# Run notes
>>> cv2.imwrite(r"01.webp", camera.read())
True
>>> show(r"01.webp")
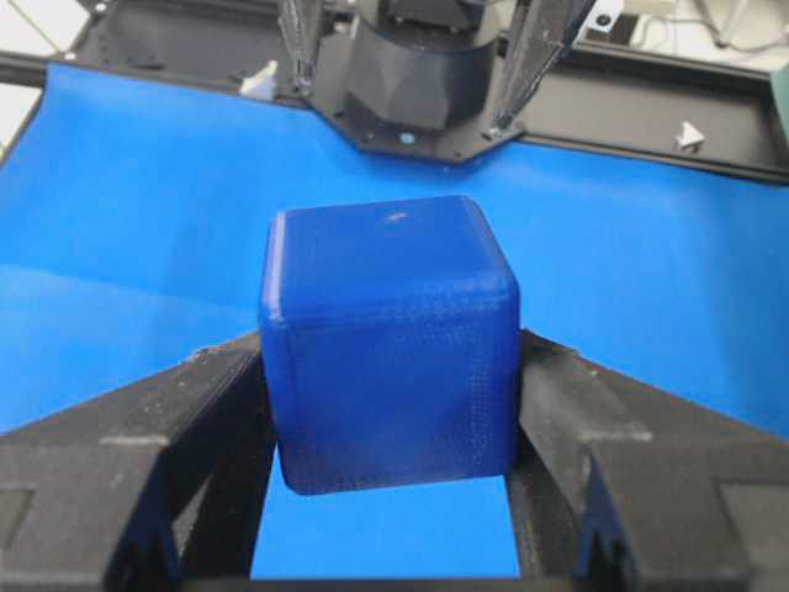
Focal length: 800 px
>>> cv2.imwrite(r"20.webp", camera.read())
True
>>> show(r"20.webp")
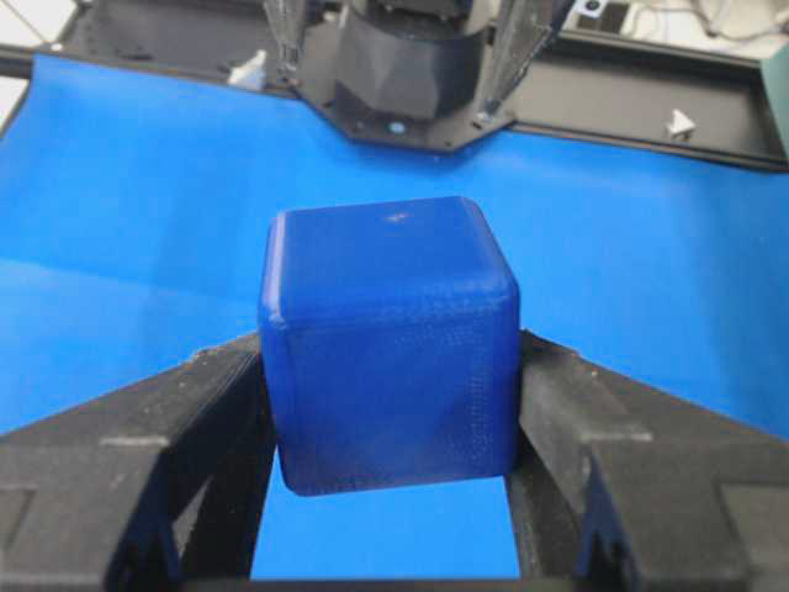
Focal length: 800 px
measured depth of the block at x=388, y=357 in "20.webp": 4.7 inches
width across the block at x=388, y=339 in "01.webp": 1.5 inches
